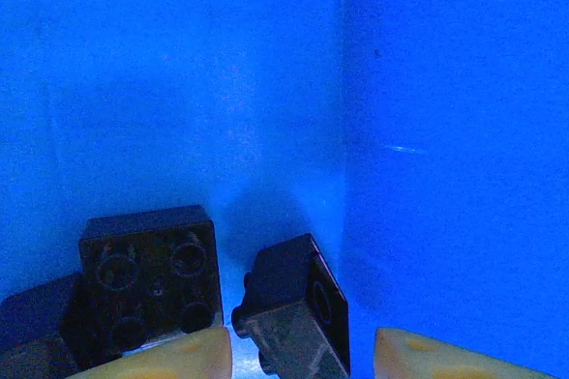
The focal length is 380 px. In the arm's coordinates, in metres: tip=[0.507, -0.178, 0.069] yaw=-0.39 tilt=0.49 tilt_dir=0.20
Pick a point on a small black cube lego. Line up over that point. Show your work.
Small black cube lego: at (293, 311)
Where the gripper would land: (293, 337)
Error right in the image ≈ 0.000 m
Error up in the image ≈ 0.008 m
Image right, in the arm's axes = (cos(yaw), sin(yaw)) = (cos(-0.39), sin(-0.39)) = (0.925, -0.380)
Image up, in the arm's axes = (-sin(yaw), cos(yaw)) = (0.380, 0.925)
Move = error right × image right + error up × image up = 0.000 × (0.925, -0.380) + 0.008 × (0.380, 0.925) = (0.003, 0.007) m
Target = tip + move = (0.507, -0.178) + (0.003, 0.007) = (0.510, -0.171) m
Distance to move = √(0.003² + 0.007²) = 0.008 m
Lined up to begin with (within 0.02 m)? 0.008 < 0.02, so yes
